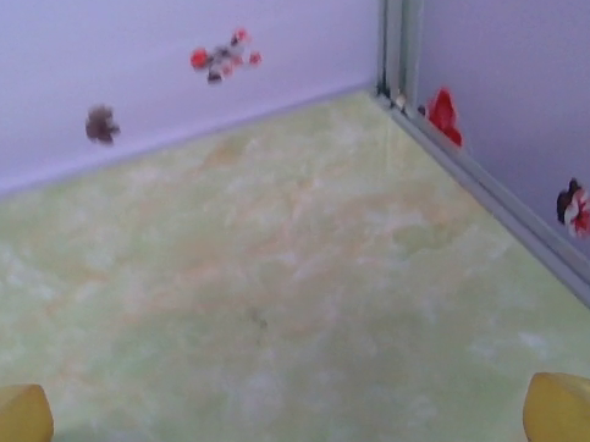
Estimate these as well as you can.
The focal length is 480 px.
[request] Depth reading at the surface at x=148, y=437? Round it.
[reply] 26 cm
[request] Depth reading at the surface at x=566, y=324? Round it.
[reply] 28 cm
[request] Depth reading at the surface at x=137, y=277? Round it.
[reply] 34 cm
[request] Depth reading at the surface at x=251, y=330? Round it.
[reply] 30 cm
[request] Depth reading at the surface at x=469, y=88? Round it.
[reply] 44 cm
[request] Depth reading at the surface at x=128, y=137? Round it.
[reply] 48 cm
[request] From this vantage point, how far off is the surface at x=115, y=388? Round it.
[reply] 28 cm
